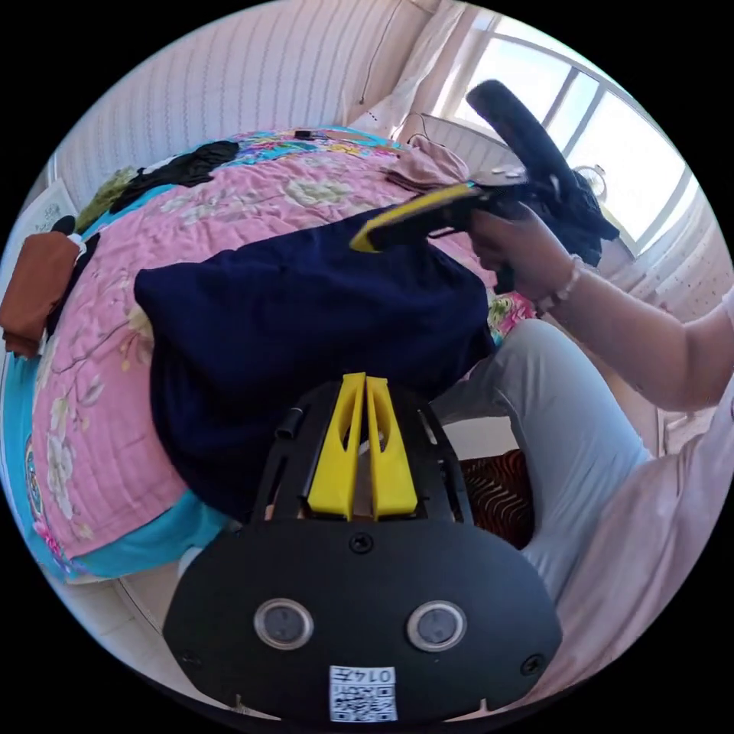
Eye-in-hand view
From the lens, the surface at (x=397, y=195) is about 21.4 in away.
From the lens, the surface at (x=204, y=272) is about 7.5 in away.
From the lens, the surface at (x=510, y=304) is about 17.0 in away.
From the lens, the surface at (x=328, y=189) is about 18.9 in away.
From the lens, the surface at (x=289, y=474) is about 2.6 in away.
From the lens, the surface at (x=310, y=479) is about 2.6 in away.
